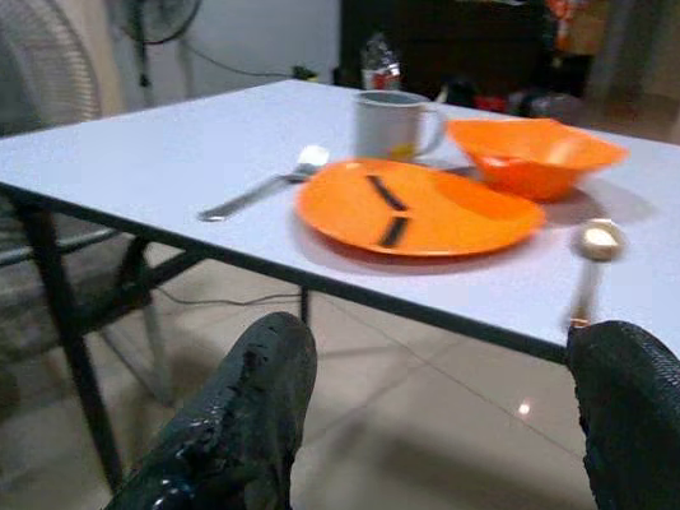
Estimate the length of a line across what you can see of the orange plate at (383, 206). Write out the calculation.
Physical size: about 21.4 cm
Edges: (301, 192), (532, 231)
Size in the image = sqrt((532 - 301)^2 + (231 - 192)^2) = 234 px
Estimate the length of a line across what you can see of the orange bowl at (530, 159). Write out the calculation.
Physical size: about 15.9 cm
Edges: (472, 160), (623, 158)
Size in the image = sqrt((623 - 472)^2 + (160 - 158)^2) = 151 px
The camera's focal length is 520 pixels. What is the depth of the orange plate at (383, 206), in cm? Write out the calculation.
Distance from the camera = focal length * physical size / size in the image = 520 * 21.4 / 234 = 47.6 cm
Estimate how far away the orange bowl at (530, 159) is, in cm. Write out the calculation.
Distance from the camera = focal length * physical size / size in the image = 520 * 15.9 / 151 = 54.8 cm
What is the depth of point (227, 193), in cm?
51.3
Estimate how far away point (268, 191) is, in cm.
52.1
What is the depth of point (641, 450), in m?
0.07
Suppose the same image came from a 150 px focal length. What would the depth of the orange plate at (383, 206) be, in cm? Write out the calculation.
Distance from the camera = focal length * physical size / size in the image = 150 * 21.4 / 234 = 13.7 cm
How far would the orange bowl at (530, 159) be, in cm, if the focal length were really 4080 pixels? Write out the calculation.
Distance from the camera = focal length * physical size / size in the image = 4080 * 15.9 / 151 = 429.6 cm
